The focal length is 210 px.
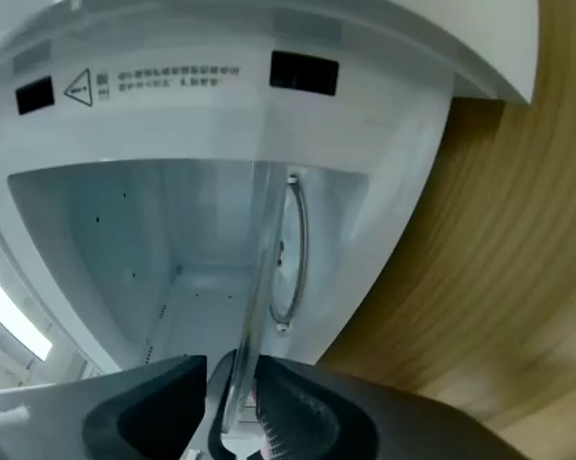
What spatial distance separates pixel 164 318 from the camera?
280 mm

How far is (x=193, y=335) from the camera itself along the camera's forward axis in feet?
0.91

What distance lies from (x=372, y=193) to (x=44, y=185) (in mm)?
178

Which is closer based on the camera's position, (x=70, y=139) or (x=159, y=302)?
(x=70, y=139)

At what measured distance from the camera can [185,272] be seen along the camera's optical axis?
37.6cm

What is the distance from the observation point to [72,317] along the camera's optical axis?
0.09 meters

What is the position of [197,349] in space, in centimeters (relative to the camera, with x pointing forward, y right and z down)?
(26.1, -13.0, 18.1)

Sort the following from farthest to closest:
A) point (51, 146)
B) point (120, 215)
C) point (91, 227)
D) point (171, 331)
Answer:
point (171, 331) > point (120, 215) > point (91, 227) > point (51, 146)

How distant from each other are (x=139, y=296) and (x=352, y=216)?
0.29m

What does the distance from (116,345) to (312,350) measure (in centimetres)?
19.7

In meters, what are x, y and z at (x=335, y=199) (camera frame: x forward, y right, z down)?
(0.117, 0.026, -0.017)

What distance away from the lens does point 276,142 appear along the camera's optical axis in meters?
0.07

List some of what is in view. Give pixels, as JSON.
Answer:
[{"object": "plate", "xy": [261, 283]}]

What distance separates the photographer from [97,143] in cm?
5.5

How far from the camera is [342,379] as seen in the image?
0.235 feet

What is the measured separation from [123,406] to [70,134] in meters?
0.10

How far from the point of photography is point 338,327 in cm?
14.1

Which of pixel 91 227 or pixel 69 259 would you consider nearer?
pixel 69 259
